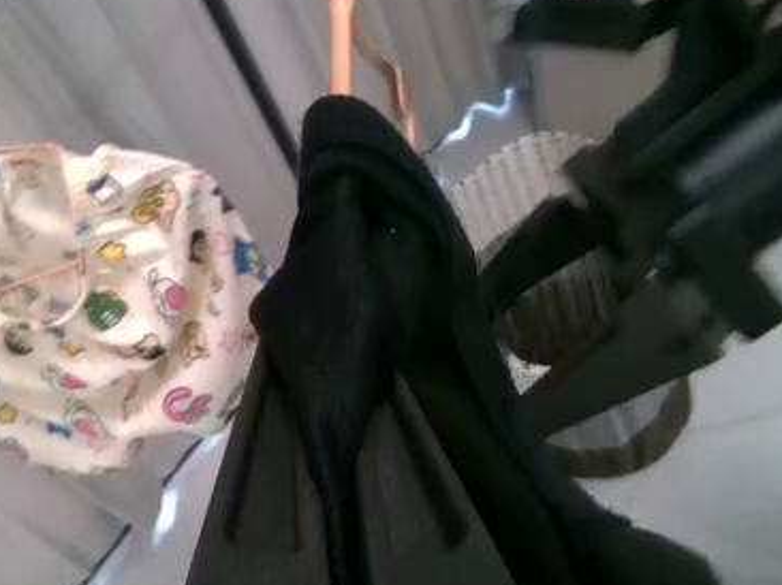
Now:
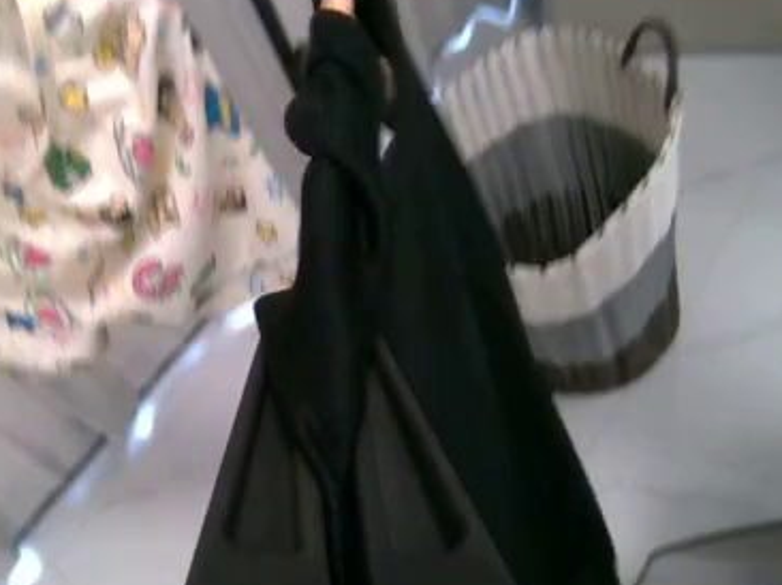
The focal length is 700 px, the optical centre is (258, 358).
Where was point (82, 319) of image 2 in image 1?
[115, 431]
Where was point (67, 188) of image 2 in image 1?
[104, 327]
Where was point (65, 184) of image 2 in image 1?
[102, 323]
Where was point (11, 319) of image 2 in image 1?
[50, 426]
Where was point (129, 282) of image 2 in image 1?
[160, 405]
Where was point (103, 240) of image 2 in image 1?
[136, 369]
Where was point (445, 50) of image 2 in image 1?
[446, 140]
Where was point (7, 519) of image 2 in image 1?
out of view
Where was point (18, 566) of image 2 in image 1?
out of view
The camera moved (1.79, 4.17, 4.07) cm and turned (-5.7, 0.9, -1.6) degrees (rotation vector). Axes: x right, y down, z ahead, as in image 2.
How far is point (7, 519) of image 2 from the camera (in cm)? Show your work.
In image 1: out of view, so can't triangulate
Depth ≈ 155.9 cm
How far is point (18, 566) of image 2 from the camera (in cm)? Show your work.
In image 1: out of view, so can't triangulate
Depth ≈ 154.2 cm
